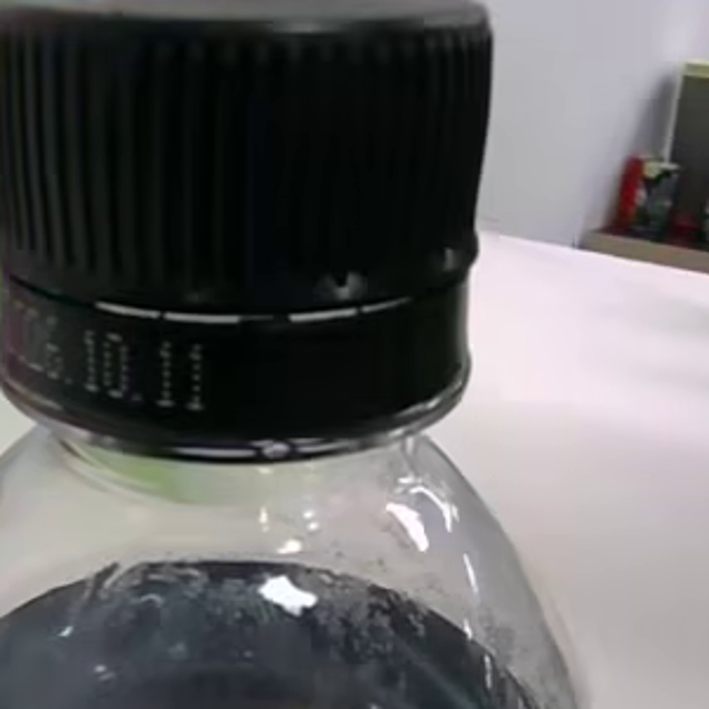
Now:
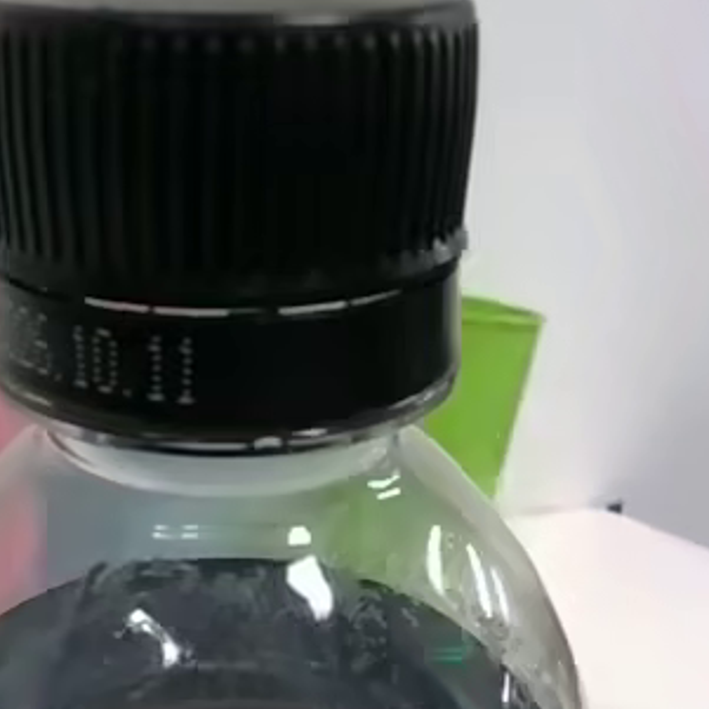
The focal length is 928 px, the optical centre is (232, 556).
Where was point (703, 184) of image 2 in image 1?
out of view
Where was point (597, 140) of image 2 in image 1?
out of view
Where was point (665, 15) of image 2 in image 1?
out of view
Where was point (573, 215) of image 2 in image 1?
out of view
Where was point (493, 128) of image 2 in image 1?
out of view
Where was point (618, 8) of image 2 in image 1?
out of view
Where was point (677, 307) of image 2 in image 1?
out of view
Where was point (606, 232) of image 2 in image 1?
out of view
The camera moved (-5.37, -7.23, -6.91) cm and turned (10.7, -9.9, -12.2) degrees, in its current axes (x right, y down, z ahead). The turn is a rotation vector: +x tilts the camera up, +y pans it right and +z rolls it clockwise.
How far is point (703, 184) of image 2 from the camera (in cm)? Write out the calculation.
In image 1: out of view, so can't triangulate
Estimated depth ≈ 89.1 cm
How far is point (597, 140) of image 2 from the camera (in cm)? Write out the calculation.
In image 1: out of view, so can't triangulate
Estimated depth ≈ 78.3 cm
